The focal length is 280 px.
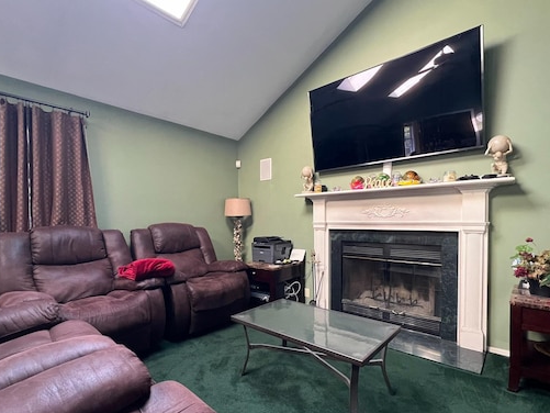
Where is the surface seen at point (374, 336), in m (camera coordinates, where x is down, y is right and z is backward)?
(0.75, 0.57, -1.55)

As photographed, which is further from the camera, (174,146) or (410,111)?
(174,146)

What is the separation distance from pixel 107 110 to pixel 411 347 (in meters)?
3.63

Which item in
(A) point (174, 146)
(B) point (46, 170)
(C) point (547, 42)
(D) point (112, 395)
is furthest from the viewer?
(A) point (174, 146)

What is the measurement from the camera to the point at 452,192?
2.28m

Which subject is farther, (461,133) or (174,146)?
(174,146)

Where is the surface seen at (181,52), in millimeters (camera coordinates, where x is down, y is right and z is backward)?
(-1387, -856, -2650)

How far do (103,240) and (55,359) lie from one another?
1.88 meters

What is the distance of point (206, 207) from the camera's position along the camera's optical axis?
3744mm

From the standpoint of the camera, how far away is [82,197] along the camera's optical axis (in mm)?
2651

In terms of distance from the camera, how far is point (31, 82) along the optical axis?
2475 millimetres

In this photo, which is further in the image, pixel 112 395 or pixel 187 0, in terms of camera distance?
pixel 187 0

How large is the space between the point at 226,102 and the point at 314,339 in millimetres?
2798

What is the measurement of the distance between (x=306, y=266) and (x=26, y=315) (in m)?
2.46

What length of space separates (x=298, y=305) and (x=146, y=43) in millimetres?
2527

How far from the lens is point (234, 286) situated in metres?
2.61

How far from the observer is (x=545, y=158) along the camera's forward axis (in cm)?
198

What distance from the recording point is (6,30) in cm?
206

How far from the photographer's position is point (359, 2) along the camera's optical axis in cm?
279

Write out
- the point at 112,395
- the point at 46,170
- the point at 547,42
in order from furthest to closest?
the point at 46,170 > the point at 547,42 > the point at 112,395

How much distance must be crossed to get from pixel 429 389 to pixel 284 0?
3.10 meters

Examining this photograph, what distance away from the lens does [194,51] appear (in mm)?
2676

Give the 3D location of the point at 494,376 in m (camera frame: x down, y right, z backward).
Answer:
(1.12, 1.43, -1.77)
